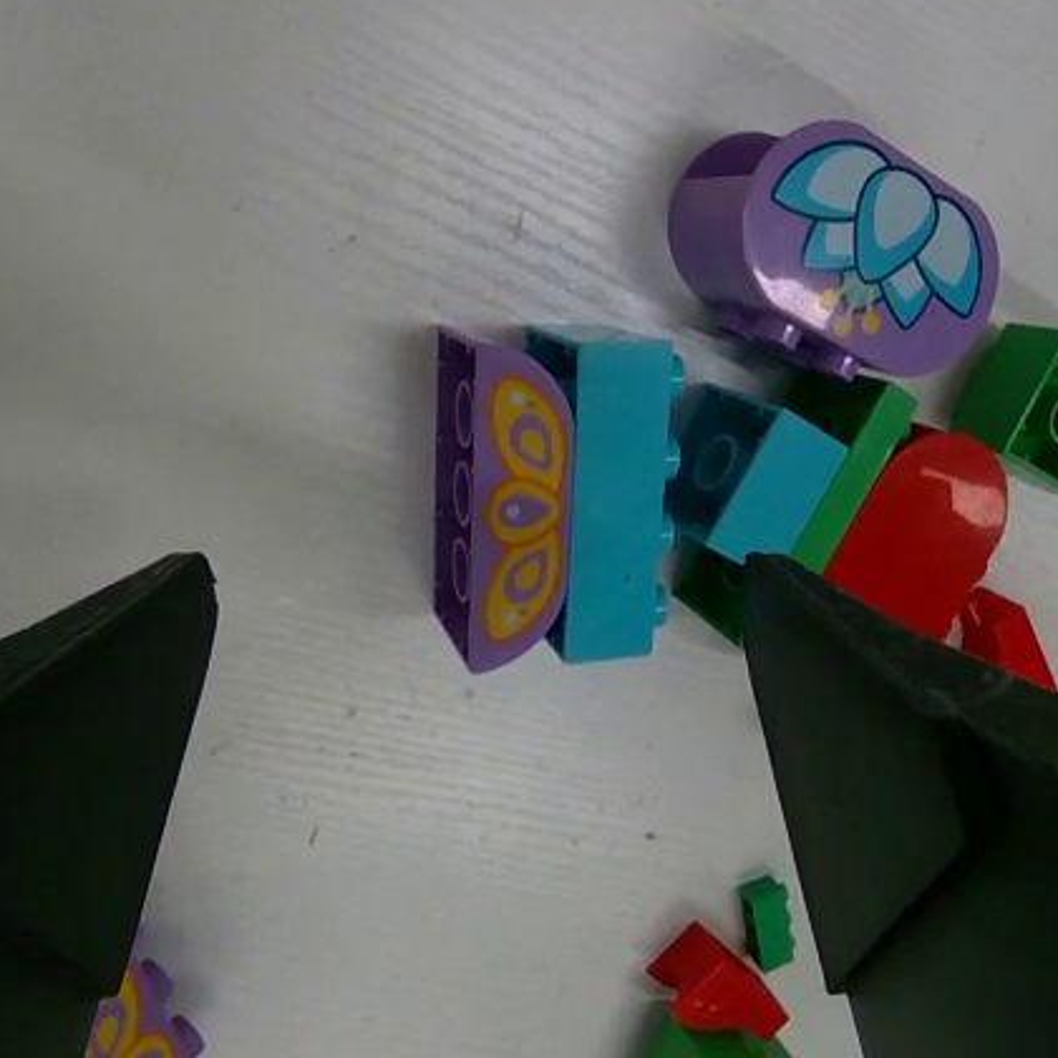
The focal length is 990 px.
If I push the purple half-round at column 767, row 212 from its left side, will it move away from the centre or toward the centre of the photo?
A: away from the centre
B: toward the centre
A
Is it accurate to tell a viewer of this photo that the green one-stud cube at column 1046, row 401 sits on the left side of the green brick at column 867, row 414?
A: no
B: yes
A
Knock the purple half-round into the green one-stud cube at column 1046, row 401: which way does the green one-stud cube at column 1046, row 401 go on camera, left or right?
A: left
B: right
B
If the photo is trimmed a little at a time from the bottom, which of the purple half-round or the green brick at column 867, row 414 gets cut off first?
A: the purple half-round
B: the green brick
B
